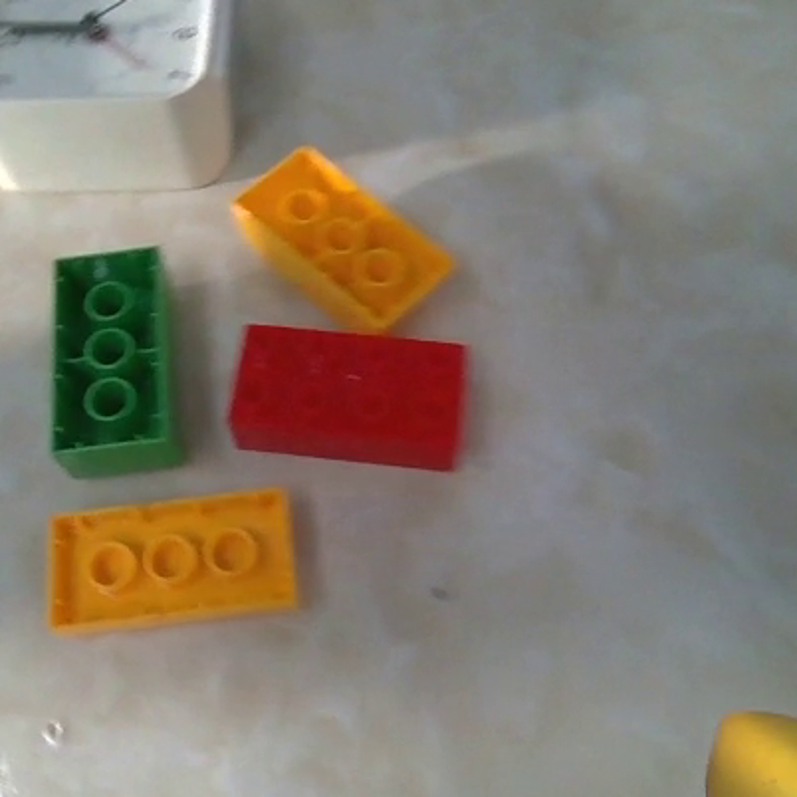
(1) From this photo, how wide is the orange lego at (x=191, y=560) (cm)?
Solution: About 3.2 cm.
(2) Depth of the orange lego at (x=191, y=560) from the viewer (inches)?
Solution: About 8.0 in.
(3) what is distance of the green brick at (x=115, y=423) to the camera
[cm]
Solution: About 21.0 cm.
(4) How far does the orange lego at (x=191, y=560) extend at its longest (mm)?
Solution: About 64 mm.
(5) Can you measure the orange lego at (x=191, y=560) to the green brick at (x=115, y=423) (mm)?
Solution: About 42 mm.
